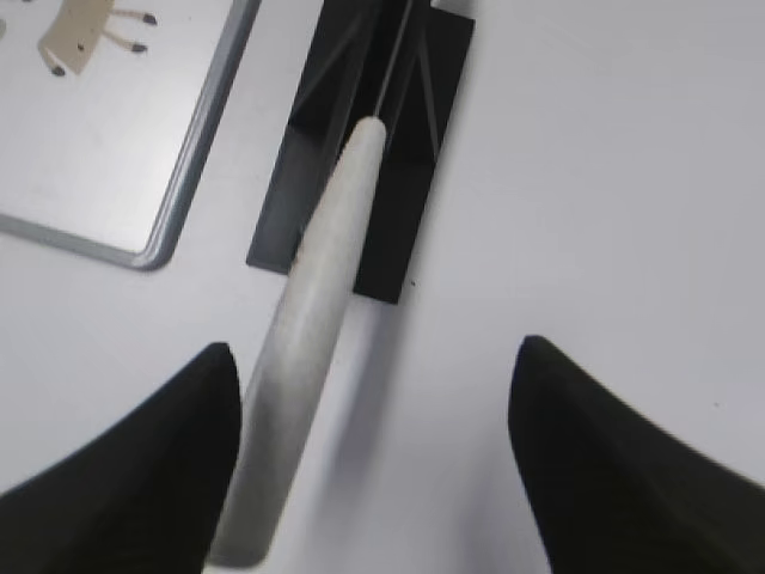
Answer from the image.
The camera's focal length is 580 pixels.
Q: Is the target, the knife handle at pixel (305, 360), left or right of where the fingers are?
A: left
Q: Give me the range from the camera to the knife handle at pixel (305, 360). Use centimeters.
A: 15
